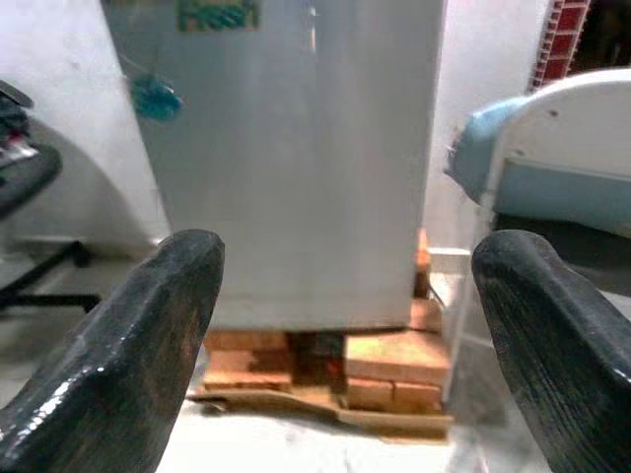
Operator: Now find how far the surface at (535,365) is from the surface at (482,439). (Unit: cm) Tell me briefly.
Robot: The surface at (535,365) lies at a distance from the surface at (482,439) of about 90.7 centimetres.
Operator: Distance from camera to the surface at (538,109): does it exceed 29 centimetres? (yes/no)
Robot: Yes.
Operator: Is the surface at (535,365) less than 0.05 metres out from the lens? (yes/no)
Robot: No.
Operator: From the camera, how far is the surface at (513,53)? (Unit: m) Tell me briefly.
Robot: From where the picture was taken, the surface at (513,53) is about 0.886 metres away.
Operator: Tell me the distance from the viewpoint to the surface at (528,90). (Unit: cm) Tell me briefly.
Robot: From the viewpoint of this photo, the surface at (528,90) is 91.8 centimetres away.
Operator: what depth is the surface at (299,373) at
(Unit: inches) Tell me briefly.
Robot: In this image, the depth of the surface at (299,373) is roughly 37.4 inches.
